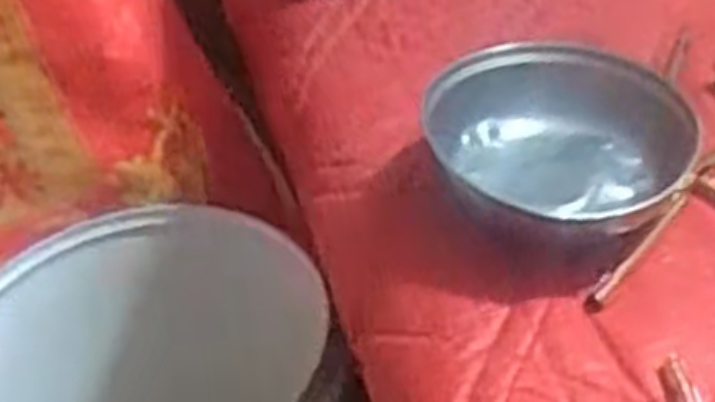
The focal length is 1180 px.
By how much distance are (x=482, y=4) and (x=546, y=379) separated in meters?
0.351

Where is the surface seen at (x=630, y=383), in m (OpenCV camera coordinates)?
(0.125, 0.084, 0.529)

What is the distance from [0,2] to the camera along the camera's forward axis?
893 millimetres

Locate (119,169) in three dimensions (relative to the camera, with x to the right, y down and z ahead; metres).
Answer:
(-0.179, -0.024, 0.940)

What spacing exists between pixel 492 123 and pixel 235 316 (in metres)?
0.373

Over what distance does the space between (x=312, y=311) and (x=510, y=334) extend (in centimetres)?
41.0

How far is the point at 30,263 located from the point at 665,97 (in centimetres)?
51.2

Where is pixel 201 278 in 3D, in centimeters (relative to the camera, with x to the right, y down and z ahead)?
(-12.0, 6.1, 95.5)

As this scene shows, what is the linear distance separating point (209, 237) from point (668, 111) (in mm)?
428

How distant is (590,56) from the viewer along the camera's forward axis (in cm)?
67.8

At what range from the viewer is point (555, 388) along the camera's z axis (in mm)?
530

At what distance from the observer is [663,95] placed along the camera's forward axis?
0.652m

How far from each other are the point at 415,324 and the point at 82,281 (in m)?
0.428

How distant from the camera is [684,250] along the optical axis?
0.582 meters

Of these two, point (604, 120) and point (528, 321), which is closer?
point (528, 321)

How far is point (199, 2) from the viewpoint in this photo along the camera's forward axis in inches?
52.58

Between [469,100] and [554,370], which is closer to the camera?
[554,370]

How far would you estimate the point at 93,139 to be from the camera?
0.932 m

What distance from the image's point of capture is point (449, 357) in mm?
563

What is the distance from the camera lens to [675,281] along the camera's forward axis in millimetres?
568
